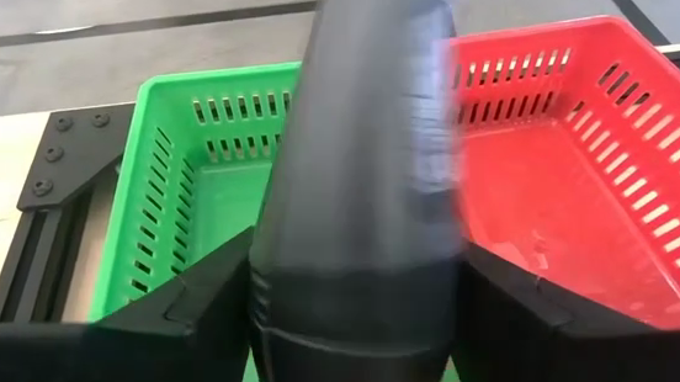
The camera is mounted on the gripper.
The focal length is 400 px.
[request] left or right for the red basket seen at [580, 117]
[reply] right
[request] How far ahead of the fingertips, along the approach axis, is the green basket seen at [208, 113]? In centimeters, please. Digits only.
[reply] 9.1
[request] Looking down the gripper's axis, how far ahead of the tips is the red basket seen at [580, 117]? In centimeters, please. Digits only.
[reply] 10.7
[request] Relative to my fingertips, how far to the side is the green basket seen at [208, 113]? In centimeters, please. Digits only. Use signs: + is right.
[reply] -6.1
